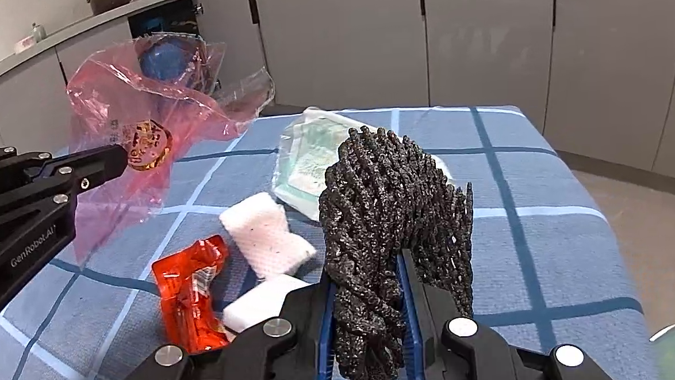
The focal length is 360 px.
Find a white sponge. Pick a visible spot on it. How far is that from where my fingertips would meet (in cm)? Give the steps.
Where the fingertips would meet: at (366, 271), depth ~ 12.9 cm
White sponge: at (256, 222), depth ~ 28.2 cm
Ahead = object depth - fingertip depth = 28.2 - 12.9 = 15.3 cm
Right of the fingertips ~ -9.0 cm
Down from the fingertips ~ 0.4 cm
Straight-line distance = sqrt(ahead**2 + right**2 + down**2) = sqrt(15.3**2 + (-9.0)**2 + 0.4**2) = 17.8 cm
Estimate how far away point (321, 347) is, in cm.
7.3
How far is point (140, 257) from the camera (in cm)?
28.1
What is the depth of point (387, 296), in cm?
10.0
